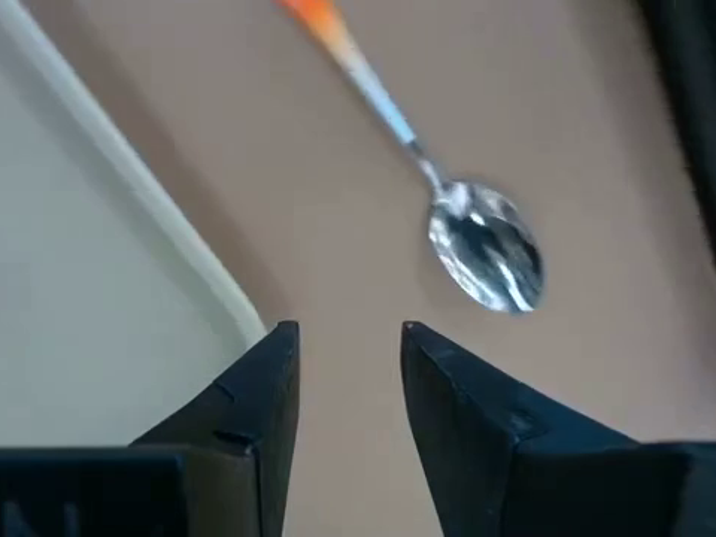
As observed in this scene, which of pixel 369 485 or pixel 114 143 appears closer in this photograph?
pixel 114 143

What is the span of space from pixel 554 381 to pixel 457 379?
0.23 meters

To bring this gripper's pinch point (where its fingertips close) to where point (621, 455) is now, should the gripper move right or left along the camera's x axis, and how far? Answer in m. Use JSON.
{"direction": "right", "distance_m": 0.023}

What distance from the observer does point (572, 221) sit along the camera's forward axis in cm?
24.1

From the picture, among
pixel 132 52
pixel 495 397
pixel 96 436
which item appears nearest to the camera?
pixel 495 397

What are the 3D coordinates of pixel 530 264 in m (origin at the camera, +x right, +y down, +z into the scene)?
(0.084, -0.002, 0.246)

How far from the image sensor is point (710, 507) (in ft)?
0.13

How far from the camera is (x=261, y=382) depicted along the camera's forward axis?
72 millimetres

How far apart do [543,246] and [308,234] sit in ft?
0.39

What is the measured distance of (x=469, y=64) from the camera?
0.688 feet

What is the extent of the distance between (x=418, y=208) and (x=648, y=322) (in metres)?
0.14

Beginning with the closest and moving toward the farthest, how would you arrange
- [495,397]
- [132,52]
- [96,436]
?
1. [495,397]
2. [132,52]
3. [96,436]

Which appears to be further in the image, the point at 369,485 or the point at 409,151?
the point at 369,485

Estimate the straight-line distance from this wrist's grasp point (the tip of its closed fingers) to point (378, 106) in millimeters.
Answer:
141

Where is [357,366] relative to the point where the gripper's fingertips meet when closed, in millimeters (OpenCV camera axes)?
(-2, 38, 170)

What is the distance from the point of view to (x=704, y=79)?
20.4cm

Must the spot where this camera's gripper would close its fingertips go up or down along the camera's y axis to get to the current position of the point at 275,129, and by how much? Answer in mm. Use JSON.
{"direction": "up", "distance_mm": 83}

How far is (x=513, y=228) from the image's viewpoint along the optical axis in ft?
0.79

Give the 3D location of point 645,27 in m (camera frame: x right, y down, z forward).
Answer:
(0.116, -0.098, 0.204)

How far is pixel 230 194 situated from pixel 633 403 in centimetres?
25.5

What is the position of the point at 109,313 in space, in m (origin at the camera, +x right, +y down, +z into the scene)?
(-0.139, 0.025, 0.256)

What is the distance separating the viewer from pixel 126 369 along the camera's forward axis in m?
0.27

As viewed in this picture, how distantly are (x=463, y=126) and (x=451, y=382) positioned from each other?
6.60 inches

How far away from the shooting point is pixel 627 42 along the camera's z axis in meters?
0.21

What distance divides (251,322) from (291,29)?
0.15 metres

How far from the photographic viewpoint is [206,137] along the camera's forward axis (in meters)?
0.22
